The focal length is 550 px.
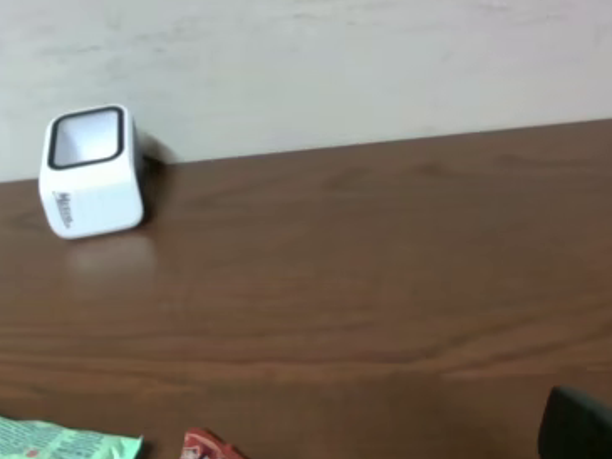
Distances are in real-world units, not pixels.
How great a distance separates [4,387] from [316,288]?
8.56 inches

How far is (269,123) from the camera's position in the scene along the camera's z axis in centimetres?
58.8

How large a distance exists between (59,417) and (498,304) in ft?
0.92

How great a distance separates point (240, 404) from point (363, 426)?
0.07 m

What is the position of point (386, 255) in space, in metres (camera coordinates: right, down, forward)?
(0.059, 0.020, 0.414)

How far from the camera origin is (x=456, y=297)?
364 millimetres

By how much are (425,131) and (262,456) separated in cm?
41.4

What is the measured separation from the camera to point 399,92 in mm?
572

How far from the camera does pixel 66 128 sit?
1.667ft

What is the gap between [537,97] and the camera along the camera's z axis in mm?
574

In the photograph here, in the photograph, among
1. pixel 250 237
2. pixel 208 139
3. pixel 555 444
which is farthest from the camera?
pixel 208 139

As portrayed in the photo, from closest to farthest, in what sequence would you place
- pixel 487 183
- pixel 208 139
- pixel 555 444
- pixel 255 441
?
pixel 555 444
pixel 255 441
pixel 487 183
pixel 208 139

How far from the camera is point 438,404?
29.2 cm

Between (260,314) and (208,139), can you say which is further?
(208,139)

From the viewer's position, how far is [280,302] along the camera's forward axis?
1.246ft

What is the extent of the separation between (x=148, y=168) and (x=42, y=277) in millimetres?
205

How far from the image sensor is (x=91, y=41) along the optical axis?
1.797ft

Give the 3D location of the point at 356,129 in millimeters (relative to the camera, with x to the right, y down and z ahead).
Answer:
(52, -106, 591)

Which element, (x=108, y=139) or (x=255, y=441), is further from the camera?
(x=108, y=139)

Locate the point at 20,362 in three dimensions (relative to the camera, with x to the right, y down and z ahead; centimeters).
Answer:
(-19.4, 9.1, 35.2)

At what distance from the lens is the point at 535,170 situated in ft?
1.65

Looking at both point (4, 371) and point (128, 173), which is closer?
point (4, 371)

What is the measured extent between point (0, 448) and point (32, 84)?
434 mm
